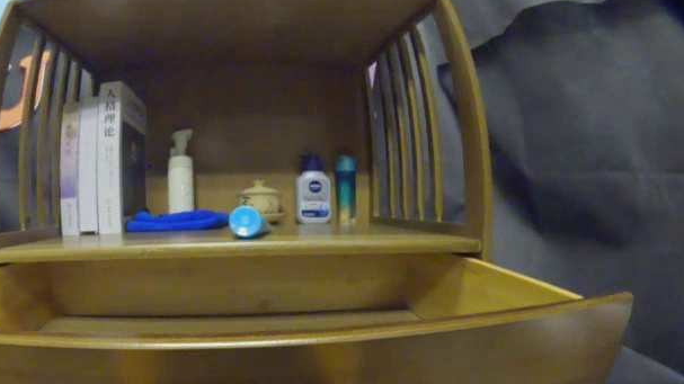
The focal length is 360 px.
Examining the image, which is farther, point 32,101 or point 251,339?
point 32,101

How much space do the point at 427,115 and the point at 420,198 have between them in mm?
141

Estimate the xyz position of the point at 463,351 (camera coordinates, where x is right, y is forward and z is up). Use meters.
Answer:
(0.062, 0.149, -0.080)

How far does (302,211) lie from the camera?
0.639m

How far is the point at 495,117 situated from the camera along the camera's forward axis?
0.982m

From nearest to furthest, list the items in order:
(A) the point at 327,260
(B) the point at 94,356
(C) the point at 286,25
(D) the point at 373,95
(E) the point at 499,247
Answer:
(B) the point at 94,356 < (A) the point at 327,260 < (C) the point at 286,25 < (D) the point at 373,95 < (E) the point at 499,247

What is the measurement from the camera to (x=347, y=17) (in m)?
0.509

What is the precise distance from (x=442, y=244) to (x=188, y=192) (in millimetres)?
420

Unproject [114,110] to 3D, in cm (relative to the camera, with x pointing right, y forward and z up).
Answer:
(-31.3, 44.5, 15.6)

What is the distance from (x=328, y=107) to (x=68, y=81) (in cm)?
47.6

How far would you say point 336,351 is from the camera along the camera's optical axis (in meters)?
0.130

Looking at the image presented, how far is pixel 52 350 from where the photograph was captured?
0.310 feet

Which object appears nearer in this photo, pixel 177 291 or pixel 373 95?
pixel 177 291

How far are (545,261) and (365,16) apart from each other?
2.472 feet

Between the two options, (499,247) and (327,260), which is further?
(499,247)

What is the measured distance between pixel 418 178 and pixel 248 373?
0.465m

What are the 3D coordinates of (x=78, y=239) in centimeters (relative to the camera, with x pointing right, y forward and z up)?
(-32.6, 36.5, -5.3)

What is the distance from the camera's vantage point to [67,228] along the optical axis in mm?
418

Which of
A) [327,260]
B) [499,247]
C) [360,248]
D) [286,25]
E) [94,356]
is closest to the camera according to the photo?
[94,356]

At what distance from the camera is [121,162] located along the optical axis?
451 millimetres

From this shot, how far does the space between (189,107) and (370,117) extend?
1.107ft

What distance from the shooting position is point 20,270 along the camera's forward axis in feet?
0.896

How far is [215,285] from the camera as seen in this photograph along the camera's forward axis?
1.286ft
